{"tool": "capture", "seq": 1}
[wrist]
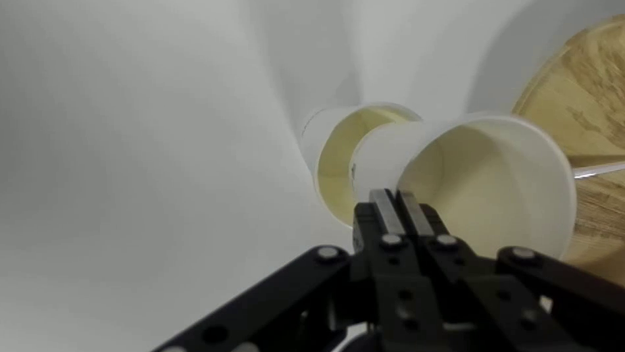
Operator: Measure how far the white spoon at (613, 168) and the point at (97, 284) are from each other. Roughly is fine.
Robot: Approx. 44 cm.
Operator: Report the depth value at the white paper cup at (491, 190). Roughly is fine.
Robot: Approx. 22 cm.
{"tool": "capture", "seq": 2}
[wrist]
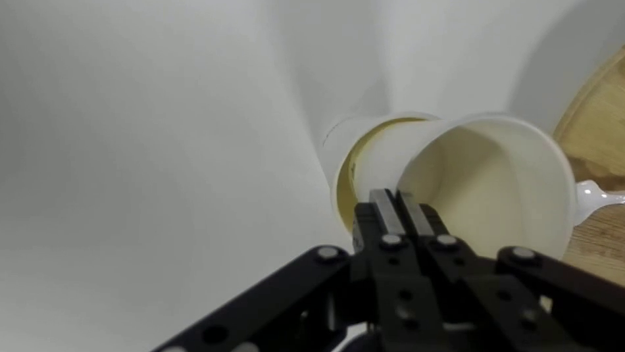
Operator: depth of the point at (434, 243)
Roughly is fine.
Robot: Approx. 13 cm.
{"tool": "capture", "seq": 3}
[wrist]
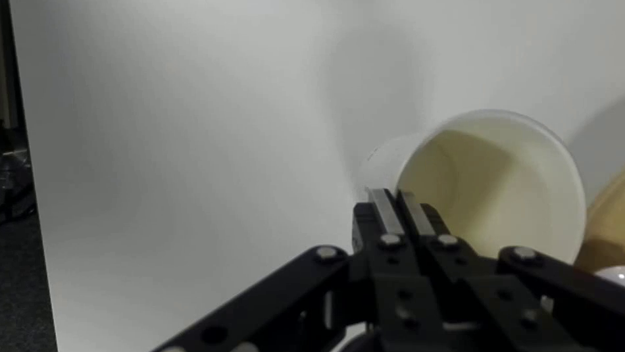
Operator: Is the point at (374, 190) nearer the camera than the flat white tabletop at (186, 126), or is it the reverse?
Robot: The point at (374, 190).
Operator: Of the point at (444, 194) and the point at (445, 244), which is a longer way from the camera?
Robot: The point at (444, 194).
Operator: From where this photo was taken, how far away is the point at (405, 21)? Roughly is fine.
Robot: Approx. 35 cm.
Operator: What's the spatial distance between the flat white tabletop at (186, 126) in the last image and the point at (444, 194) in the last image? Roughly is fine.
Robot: Approx. 21 cm.
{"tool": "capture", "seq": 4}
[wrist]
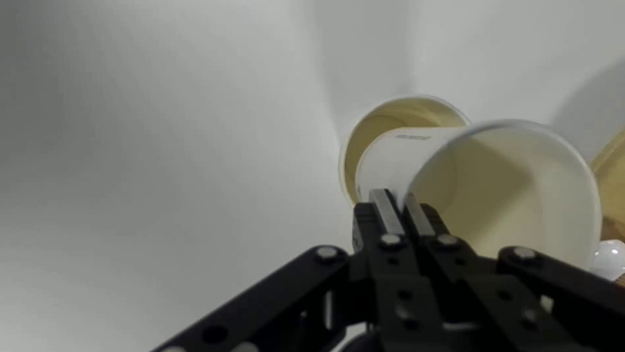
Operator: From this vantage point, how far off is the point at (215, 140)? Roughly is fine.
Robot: Approx. 34 cm.
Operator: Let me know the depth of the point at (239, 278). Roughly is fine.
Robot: Approx. 36 cm.
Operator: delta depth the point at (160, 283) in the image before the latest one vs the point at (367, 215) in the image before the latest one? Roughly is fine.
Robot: Approx. 23 cm.
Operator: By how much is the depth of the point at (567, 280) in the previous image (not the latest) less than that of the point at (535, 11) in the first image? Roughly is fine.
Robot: 27 cm.
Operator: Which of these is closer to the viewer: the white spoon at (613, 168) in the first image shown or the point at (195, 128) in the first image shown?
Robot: The point at (195, 128) in the first image shown.
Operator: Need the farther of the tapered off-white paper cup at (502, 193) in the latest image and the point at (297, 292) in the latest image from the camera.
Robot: The tapered off-white paper cup at (502, 193) in the latest image.
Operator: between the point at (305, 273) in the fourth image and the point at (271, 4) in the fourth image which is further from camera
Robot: The point at (271, 4) in the fourth image.
